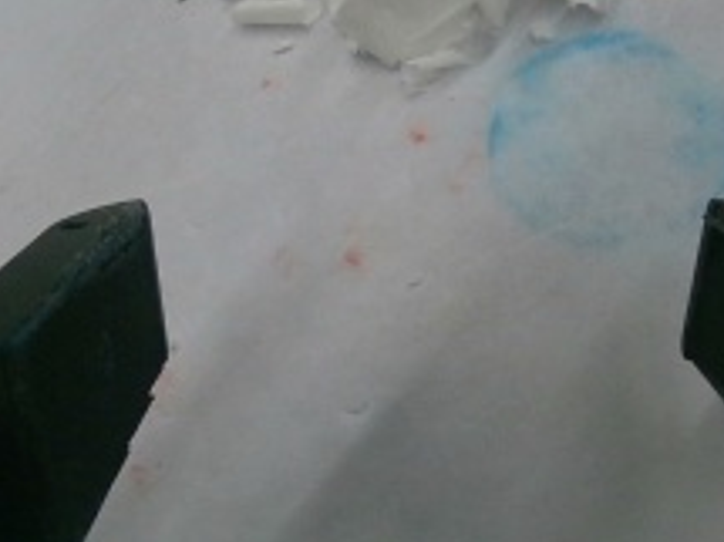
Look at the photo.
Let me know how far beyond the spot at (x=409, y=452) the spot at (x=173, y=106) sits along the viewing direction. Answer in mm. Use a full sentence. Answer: Measured from the camera, the spot at (x=173, y=106) sits behind the spot at (x=409, y=452) by 56 millimetres.
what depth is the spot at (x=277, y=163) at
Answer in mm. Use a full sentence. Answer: Relative to the camera, the spot at (x=277, y=163) sits at a depth of 156 millimetres.
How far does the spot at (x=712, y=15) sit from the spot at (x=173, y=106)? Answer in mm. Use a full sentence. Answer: A string stretched from the spot at (x=173, y=106) to the spot at (x=712, y=15) would measure 117 millimetres.
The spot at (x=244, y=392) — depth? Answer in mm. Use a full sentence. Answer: The spot at (x=244, y=392) lies at roughly 132 millimetres from the camera.
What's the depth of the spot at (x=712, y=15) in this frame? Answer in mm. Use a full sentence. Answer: Seen from the camera, the spot at (x=712, y=15) lies at a depth of 141 millimetres.
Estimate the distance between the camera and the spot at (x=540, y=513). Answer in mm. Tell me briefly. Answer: The camera depth at the spot at (x=540, y=513) is 108 millimetres.
